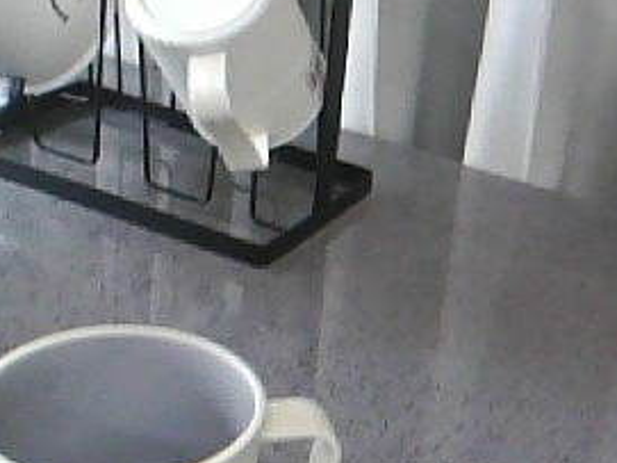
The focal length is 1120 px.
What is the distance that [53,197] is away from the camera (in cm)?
64.4

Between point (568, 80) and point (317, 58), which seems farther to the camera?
point (568, 80)

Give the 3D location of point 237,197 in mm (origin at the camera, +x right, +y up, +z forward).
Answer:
(-41, 20, 673)

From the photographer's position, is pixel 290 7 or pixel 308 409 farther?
pixel 290 7

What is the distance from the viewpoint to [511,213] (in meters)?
0.695

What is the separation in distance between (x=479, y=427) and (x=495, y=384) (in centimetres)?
3.8

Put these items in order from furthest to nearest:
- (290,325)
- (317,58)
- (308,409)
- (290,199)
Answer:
(290,199), (317,58), (290,325), (308,409)

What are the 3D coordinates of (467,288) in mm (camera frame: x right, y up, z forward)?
(87, -31, 608)

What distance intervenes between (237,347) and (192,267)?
0.238 ft

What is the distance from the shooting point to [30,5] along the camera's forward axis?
0.619m

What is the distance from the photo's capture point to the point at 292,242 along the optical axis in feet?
2.079

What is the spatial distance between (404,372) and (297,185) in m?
0.194

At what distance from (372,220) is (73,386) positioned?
1.086ft

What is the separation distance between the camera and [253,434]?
321 millimetres

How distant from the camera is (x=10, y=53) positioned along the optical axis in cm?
63.4

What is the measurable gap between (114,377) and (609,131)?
1.523 feet

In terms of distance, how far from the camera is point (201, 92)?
0.546 metres

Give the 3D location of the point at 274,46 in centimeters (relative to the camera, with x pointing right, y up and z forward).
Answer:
(-1.6, 9.1, 56.7)

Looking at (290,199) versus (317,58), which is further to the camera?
(290,199)

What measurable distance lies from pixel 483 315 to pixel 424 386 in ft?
0.254

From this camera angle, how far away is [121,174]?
2.265ft

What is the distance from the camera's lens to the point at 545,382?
533 millimetres

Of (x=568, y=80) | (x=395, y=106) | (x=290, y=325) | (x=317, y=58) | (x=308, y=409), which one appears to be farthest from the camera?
(x=395, y=106)
